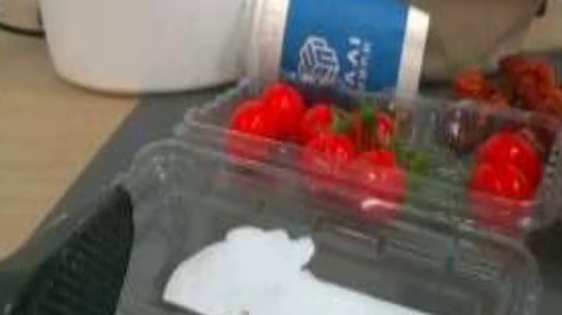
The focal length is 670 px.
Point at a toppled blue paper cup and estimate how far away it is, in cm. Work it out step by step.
Pixel: (327, 29)
Edge pixels: (252, 10), (427, 28)
Apparent span = sqrt((427 - 252)^2 + (28 - 10)^2) = 176 px
True span: about 11.7 cm
Distance from the camera = focal length * true span / apparent span = 670 * 11.7 / 176 = 44.5 cm
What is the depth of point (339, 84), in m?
0.440
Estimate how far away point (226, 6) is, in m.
0.474
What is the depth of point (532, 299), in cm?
25.4
